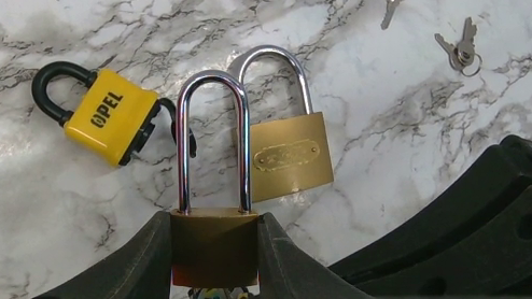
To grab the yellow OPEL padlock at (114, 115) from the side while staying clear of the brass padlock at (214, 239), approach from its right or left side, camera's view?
left
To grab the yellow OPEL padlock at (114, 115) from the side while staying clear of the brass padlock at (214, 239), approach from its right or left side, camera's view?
left
